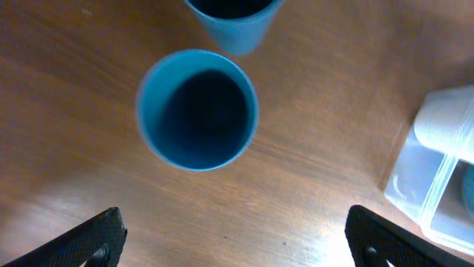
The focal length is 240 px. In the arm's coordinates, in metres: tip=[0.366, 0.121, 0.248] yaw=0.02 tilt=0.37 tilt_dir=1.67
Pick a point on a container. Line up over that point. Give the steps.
Container: at (437, 153)
Where the gripper would land: (242, 142)
Gap right in the image ≈ 0.226 m
Gap up in the image ≈ -0.002 m
Image right, in the arm's axes = (cos(yaw), sin(yaw)) = (cos(0.02), sin(0.02)) = (1.000, 0.020)
Image up, in the arm's axes = (-sin(yaw), cos(yaw)) = (-0.020, 1.000)
Move = gap right × image right + gap up × image up = 0.226 × (1.000, 0.020) + (-0.002) × (-0.020, 1.000) = (0.226, 0.003) m
Target = tip + move = (0.366, 0.121) + (0.226, 0.003) = (0.592, 0.124) m
Distance to move = √(0.226² + 0.003²) = 0.226 m
Already lined up (within 0.02 m)? 0.226 ≥ 0.02, so no
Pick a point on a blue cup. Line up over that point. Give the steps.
Blue cup: at (198, 102)
Where the gripper would land: (242, 142)
Gap right in the image ≈ -0.064 m
Gap up in the image ≈ 0.057 m
Image right, in the arm's axes = (cos(yaw), sin(yaw)) = (cos(0.02), sin(0.02)) = (1.000, 0.020)
Image up, in the arm's axes = (-sin(yaw), cos(yaw)) = (-0.020, 1.000)
Move = gap right × image right + gap up × image up = -0.064 × (1.000, 0.020) + 0.057 × (-0.020, 1.000) = (-0.065, 0.056) m
Target = tip + move = (0.366, 0.121) + (-0.065, 0.056) = (0.301, 0.177) m
Distance to move = √((-0.065)² + 0.056²) = 0.086 m
Already lined up (within 0.02 m)? 0.086 ≥ 0.02, so no
